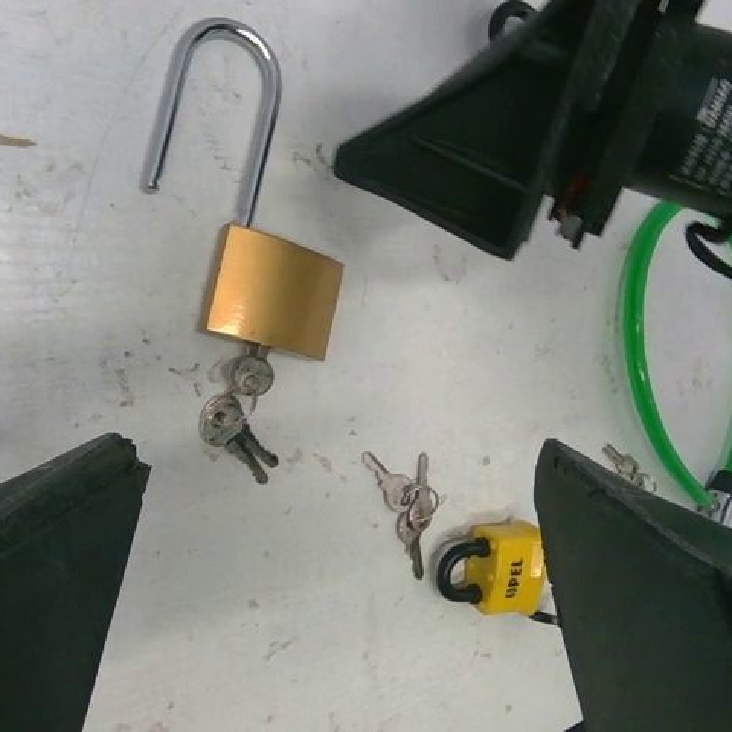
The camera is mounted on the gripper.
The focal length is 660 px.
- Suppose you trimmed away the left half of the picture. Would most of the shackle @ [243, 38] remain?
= no
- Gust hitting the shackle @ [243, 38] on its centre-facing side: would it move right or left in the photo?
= left
